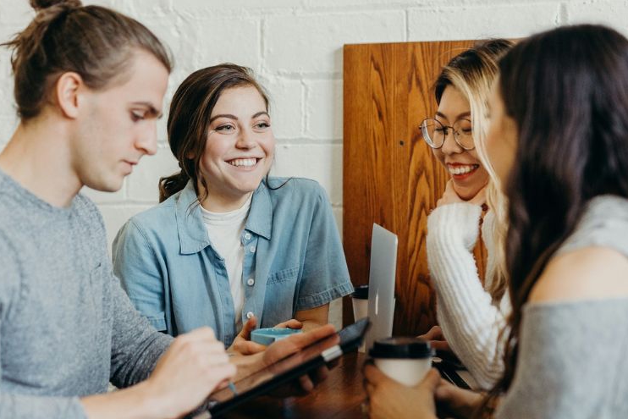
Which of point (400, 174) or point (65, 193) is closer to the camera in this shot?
point (65, 193)

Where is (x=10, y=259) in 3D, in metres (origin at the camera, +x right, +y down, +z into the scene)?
(-0.37, 0.06, 0.88)

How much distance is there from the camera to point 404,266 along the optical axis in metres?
1.77

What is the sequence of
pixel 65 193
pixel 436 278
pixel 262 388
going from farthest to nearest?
pixel 436 278 > pixel 65 193 > pixel 262 388

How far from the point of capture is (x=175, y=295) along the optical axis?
1.55 metres

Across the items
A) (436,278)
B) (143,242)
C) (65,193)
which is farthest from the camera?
(143,242)

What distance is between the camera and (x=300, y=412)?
3.33 feet

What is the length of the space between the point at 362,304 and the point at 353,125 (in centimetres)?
52

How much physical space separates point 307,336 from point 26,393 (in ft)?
1.32

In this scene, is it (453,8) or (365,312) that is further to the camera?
(453,8)

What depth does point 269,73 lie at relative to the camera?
179 cm

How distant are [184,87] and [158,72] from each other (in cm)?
60

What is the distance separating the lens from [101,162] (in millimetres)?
983

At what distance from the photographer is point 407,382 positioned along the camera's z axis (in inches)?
35.1

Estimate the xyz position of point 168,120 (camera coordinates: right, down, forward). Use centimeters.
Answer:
(-34, -21, 166)

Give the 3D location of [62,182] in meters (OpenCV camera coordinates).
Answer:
(-0.34, -0.04, 0.97)

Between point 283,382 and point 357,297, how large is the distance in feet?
1.97

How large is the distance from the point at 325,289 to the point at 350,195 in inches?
10.2

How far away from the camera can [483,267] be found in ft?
5.68

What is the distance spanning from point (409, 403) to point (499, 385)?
4.9 inches

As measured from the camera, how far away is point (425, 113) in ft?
5.66

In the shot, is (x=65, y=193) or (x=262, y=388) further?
(x=65, y=193)

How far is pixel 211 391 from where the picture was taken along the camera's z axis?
2.97ft
